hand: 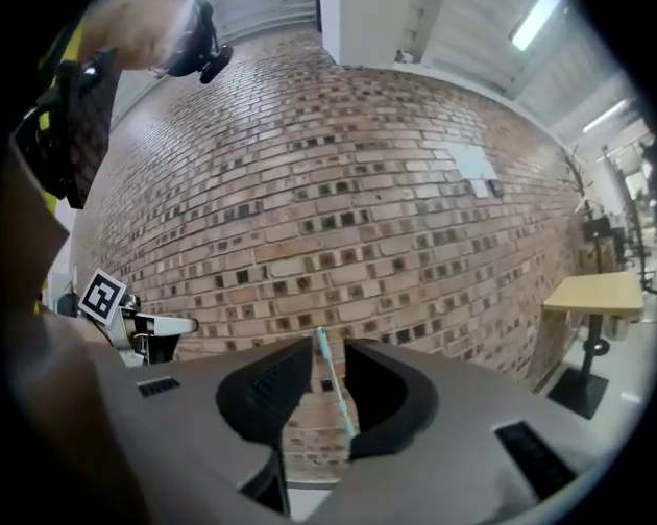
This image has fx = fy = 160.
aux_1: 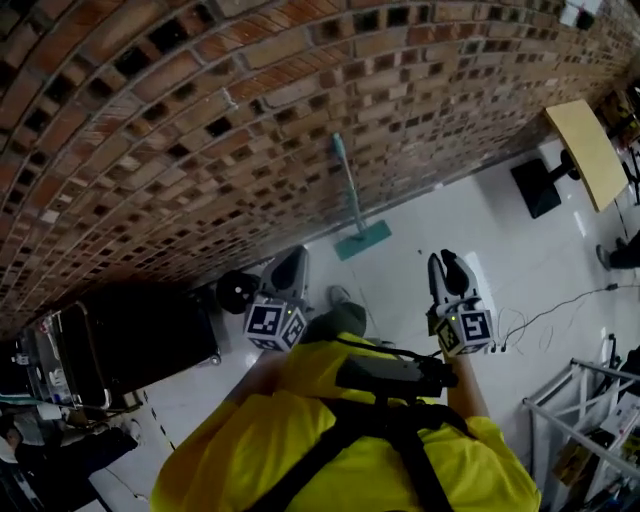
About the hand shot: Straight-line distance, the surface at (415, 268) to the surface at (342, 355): 38 cm.
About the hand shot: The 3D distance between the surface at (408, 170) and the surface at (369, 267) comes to 42 cm.
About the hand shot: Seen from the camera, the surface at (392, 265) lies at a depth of 49 cm.
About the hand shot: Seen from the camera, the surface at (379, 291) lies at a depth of 49 cm.
